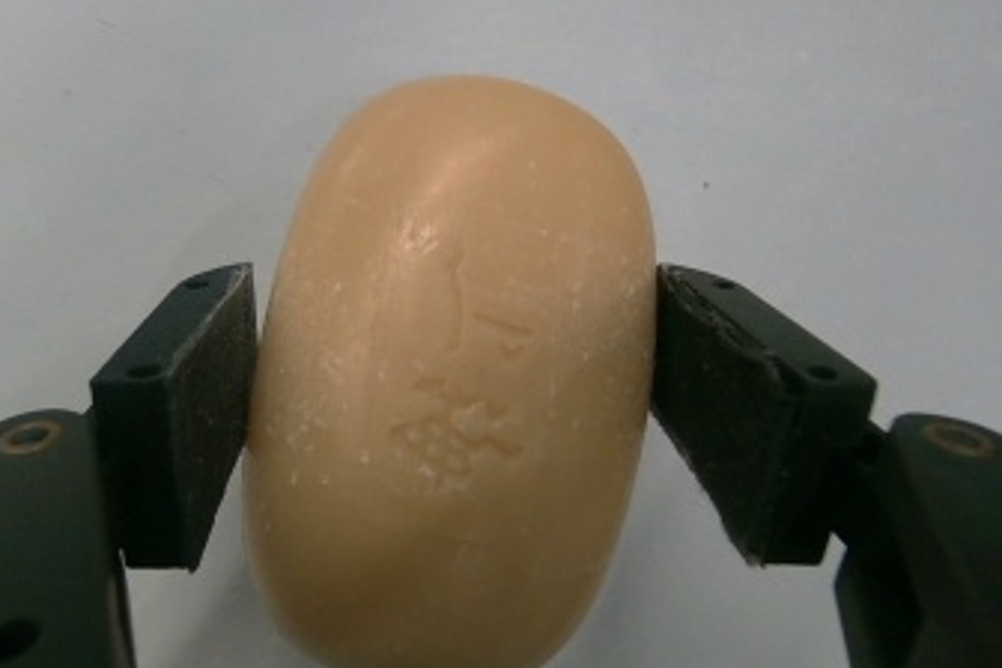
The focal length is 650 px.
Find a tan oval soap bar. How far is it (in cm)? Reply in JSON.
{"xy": [457, 356], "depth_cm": 8.1}
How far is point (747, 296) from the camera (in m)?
0.091
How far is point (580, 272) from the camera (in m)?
0.085
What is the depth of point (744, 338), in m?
0.081
